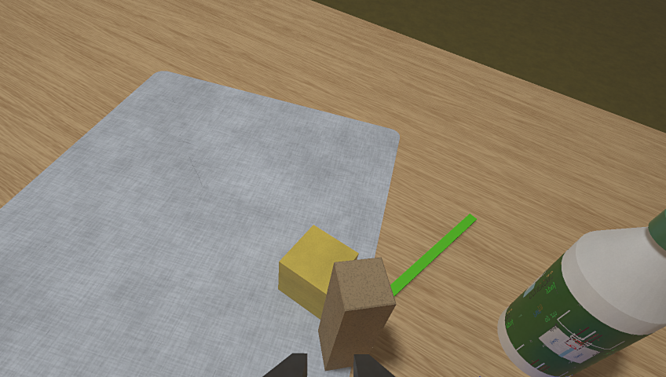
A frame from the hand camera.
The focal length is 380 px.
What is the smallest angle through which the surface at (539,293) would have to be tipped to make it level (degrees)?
90 deg
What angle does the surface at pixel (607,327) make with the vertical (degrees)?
1 deg
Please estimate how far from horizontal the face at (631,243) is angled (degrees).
58 deg
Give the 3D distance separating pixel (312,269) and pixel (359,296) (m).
0.09 meters
